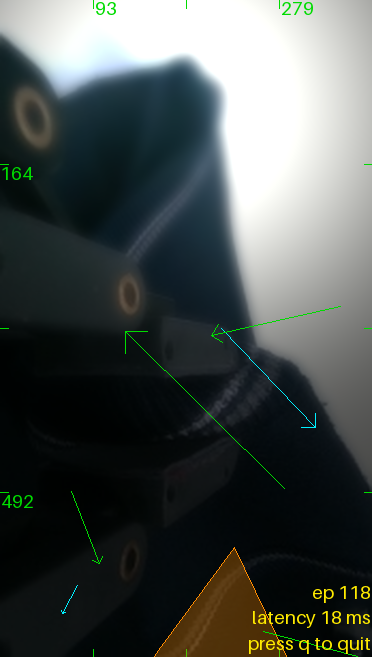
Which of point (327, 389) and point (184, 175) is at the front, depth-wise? point (184, 175)
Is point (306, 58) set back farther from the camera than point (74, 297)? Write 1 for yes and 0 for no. 1
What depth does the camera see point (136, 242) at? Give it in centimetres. 14.4
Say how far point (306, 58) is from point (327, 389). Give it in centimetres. 21.2
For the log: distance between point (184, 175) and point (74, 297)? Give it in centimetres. 10.3
